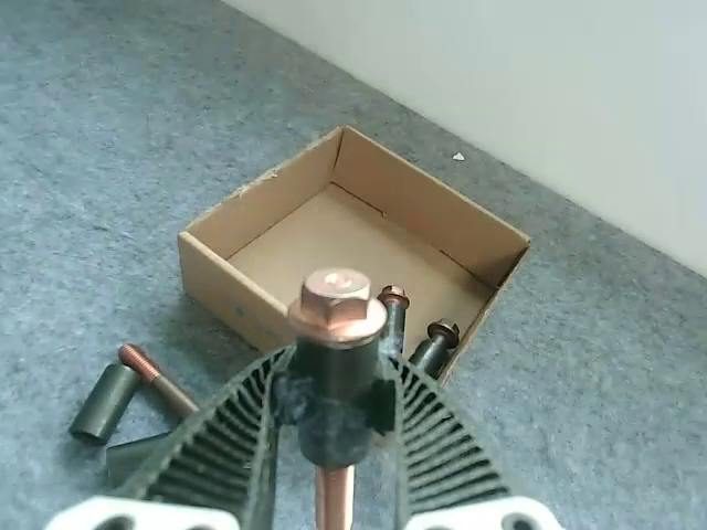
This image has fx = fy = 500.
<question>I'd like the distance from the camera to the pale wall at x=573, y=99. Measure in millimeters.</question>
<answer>Close to 401 mm.</answer>
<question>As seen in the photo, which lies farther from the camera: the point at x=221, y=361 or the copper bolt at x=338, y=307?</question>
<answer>The point at x=221, y=361, by depth.</answer>
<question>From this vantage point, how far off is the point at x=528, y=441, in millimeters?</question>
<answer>Somewhere near 283 mm.</answer>
